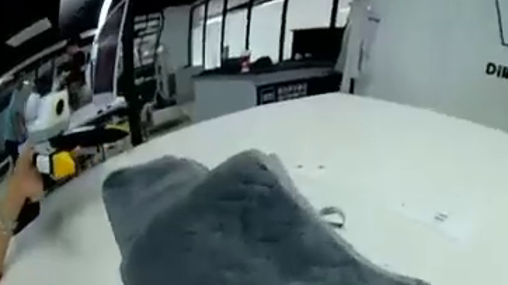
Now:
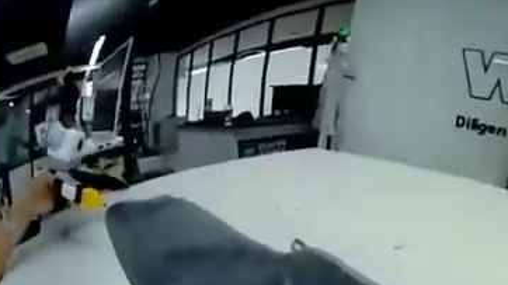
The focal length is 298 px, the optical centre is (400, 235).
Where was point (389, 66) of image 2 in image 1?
[416, 10]
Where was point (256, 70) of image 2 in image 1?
[274, 16]
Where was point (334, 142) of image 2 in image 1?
[358, 85]
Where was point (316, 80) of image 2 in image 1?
[339, 23]
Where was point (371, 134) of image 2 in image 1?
[397, 77]
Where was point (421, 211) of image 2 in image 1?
[460, 171]
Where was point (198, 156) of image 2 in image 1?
[215, 104]
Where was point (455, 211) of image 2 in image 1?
[496, 172]
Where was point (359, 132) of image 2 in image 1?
[385, 75]
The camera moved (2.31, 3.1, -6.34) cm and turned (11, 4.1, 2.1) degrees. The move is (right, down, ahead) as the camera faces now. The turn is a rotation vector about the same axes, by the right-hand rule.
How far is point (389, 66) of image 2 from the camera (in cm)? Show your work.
Match in image 1: (416, 10)
Lens distortion: too large to triangulate
Estimated depth ≈ 246.4 cm
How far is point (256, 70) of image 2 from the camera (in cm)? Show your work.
Match in image 1: (274, 16)
Lens distortion: too large to triangulate
Estimated depth ≈ 383.2 cm
